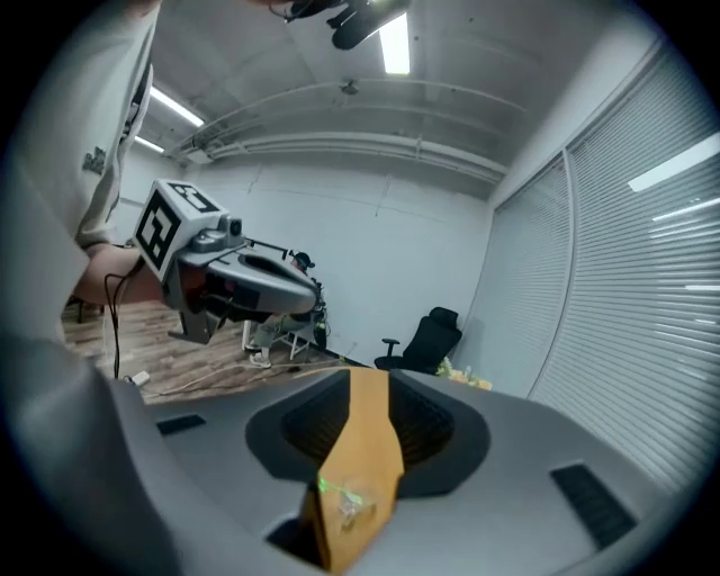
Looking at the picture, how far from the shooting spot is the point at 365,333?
2204mm

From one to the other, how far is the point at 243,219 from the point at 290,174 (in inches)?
46.90

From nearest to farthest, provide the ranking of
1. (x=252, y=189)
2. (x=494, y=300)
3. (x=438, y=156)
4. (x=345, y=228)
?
(x=494, y=300), (x=438, y=156), (x=345, y=228), (x=252, y=189)

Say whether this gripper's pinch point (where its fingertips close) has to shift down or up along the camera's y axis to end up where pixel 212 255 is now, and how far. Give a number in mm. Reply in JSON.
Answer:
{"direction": "up", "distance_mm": 80}

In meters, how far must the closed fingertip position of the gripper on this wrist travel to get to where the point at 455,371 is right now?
0.53

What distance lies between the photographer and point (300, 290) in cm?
15.9

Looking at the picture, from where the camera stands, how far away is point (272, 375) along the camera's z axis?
4.824 feet

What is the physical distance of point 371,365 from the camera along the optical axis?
2198 millimetres

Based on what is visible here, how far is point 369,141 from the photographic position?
1650mm

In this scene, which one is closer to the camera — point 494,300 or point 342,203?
point 494,300

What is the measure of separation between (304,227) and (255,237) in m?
0.97

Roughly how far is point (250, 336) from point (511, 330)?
2555 mm

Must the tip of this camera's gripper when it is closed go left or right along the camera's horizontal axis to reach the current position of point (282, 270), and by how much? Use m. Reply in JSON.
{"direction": "left", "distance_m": 0.083}

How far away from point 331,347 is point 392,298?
1.10 metres

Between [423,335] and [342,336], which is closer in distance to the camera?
[423,335]

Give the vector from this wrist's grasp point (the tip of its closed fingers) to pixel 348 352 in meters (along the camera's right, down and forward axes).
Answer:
(-0.200, 0.884, 2.151)

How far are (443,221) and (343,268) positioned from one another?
56.66 inches

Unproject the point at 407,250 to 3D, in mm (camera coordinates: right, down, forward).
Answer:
(560, -440, 2059)

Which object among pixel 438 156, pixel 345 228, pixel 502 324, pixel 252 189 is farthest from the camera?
pixel 252 189

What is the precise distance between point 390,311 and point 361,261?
742 mm

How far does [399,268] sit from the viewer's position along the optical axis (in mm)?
2083

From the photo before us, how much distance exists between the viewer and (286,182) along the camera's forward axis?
96.33 inches

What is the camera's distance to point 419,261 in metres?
2.03

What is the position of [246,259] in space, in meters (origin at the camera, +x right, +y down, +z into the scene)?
(-0.131, -0.029, 0.169)

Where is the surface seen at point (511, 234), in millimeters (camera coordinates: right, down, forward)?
(1299, -446, 1173)

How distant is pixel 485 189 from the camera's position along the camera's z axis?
1826 millimetres

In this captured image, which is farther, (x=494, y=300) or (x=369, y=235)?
(x=369, y=235)
